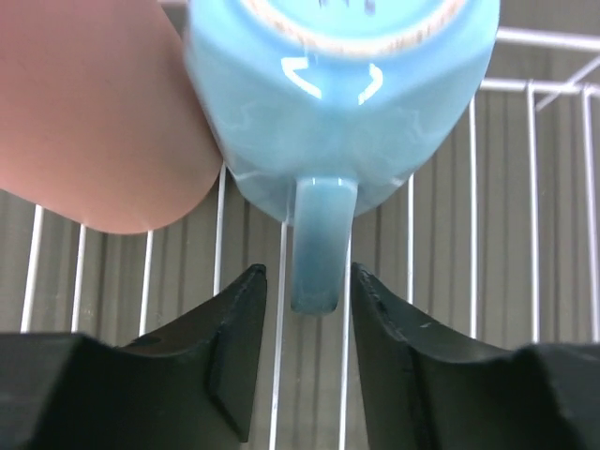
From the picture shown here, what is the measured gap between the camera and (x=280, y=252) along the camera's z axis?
18.3 cm

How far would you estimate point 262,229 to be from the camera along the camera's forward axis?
0.183 meters

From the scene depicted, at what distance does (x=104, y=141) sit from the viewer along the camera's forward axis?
96 millimetres

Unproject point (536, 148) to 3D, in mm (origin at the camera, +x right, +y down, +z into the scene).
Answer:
(127, -42, 199)

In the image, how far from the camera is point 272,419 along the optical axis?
0.176 metres

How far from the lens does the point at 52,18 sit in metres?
0.066

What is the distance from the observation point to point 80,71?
7.8cm

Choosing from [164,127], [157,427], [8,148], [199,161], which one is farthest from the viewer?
[199,161]

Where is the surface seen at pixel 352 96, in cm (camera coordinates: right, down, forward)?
(0.8, -2.2, 6.3)

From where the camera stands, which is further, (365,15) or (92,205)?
(92,205)

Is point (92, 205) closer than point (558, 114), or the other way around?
point (92, 205)

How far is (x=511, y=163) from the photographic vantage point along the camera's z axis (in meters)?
0.197

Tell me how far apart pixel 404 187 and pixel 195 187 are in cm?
10.5

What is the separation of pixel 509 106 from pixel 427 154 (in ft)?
0.486

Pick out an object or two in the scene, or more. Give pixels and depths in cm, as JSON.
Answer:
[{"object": "light blue mug", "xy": [337, 104], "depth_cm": 6.4}, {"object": "pink cup", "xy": [94, 121], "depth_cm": 8.9}]

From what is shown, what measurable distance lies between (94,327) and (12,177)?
10.2 centimetres

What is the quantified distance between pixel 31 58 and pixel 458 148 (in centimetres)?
18.5

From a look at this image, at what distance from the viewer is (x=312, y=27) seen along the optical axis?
6.1cm
